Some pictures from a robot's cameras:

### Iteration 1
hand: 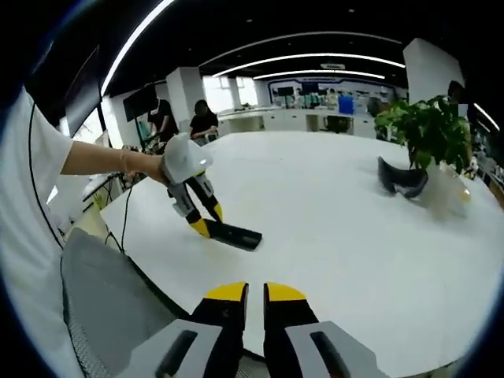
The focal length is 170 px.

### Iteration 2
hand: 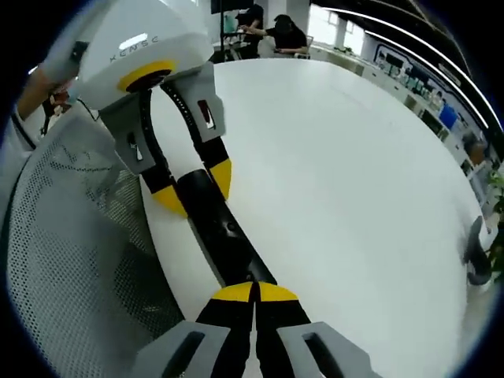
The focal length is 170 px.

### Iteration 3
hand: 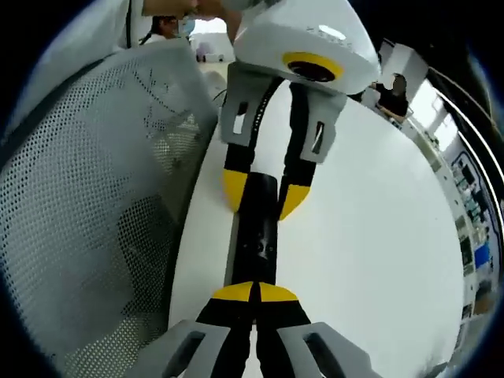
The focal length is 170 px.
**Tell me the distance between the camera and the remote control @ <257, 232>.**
0.151 metres

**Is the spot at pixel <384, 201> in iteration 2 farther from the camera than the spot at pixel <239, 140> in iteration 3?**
yep

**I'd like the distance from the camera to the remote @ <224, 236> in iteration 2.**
0.146 metres

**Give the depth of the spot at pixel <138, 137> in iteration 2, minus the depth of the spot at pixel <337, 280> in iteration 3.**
-0.053 metres

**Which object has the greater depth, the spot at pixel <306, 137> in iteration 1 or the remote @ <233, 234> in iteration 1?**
the spot at pixel <306, 137> in iteration 1

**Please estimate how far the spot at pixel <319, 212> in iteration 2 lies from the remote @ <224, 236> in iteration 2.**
0.105 metres

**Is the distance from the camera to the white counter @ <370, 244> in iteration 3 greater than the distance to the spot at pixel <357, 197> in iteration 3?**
nope

